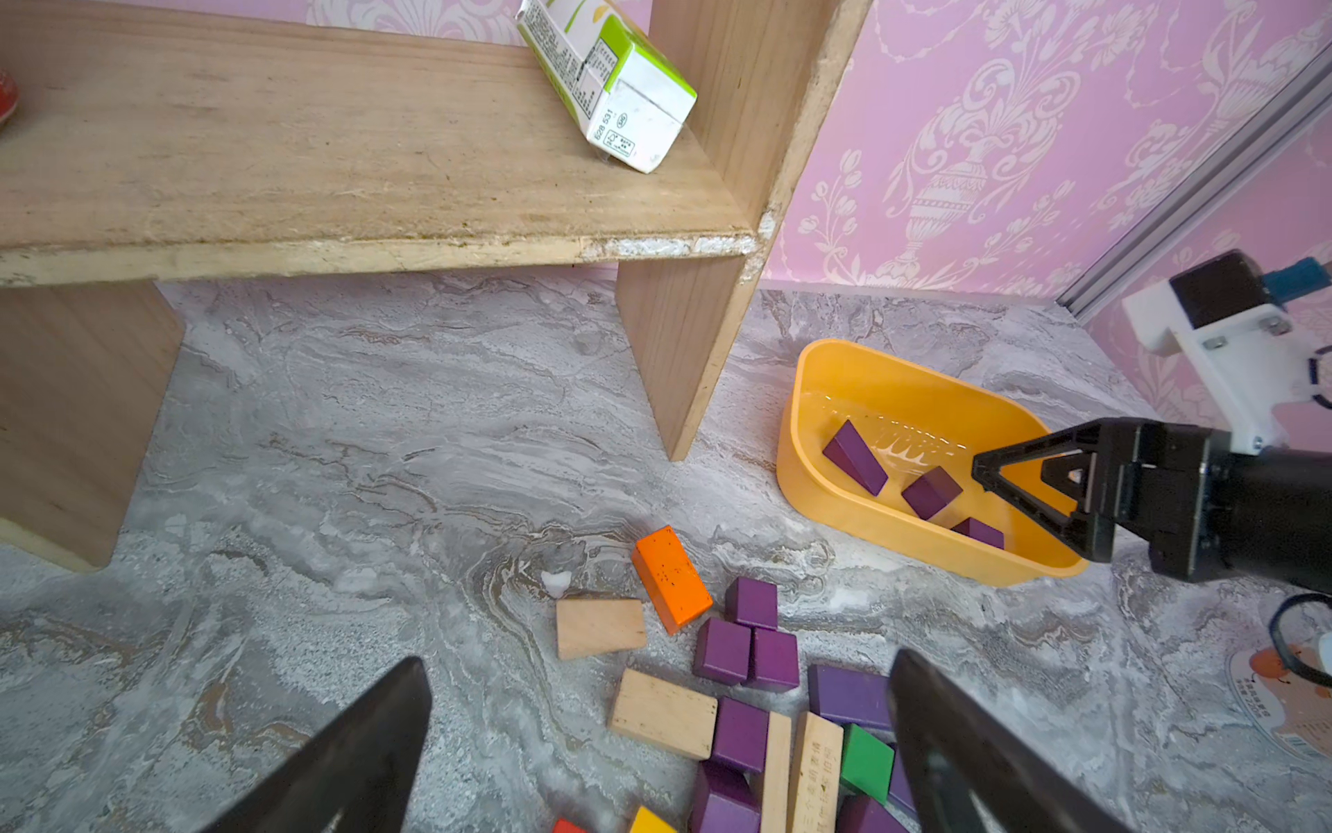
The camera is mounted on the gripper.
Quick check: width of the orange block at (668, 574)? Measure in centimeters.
Roughly 3.5 cm.
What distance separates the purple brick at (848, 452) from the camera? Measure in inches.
The camera is 16.6 in from the purple brick at (848, 452).
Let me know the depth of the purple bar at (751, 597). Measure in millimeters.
Estimated at 324 mm.
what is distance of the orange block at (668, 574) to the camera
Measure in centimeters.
Looks like 32.2 cm.
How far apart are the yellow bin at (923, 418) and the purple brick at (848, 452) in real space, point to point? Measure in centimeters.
Best guess: 10.7 cm.
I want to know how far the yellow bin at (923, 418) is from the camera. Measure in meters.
Close to 0.468 m.
